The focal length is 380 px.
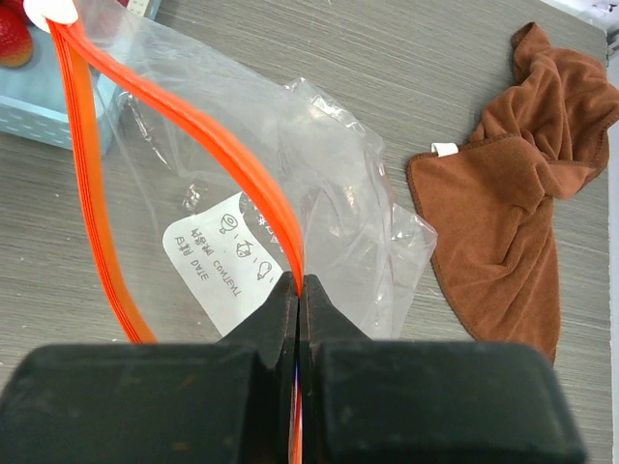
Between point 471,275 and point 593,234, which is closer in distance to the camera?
point 471,275

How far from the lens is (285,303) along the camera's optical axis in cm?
11.0

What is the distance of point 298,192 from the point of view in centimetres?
33.2

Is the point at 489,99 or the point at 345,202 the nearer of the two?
the point at 345,202

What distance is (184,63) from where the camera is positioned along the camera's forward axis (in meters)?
0.325

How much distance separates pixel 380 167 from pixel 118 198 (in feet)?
0.768

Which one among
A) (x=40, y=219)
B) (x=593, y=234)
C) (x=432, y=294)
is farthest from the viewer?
(x=593, y=234)

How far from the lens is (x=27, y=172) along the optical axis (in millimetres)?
288

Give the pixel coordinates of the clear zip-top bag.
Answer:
(329, 145)

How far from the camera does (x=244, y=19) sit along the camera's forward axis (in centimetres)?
36.5

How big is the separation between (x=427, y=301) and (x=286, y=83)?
252 mm

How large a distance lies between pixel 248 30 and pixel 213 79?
0.232 feet

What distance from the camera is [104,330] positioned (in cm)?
28.5

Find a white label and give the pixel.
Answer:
(218, 247)

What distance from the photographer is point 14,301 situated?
10.68 inches

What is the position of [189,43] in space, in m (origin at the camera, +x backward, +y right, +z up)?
(-0.334, -0.102, 0.170)

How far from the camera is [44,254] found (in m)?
0.282

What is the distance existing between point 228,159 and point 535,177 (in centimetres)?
34.0

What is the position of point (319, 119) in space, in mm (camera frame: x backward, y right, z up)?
(-358, 14, 110)
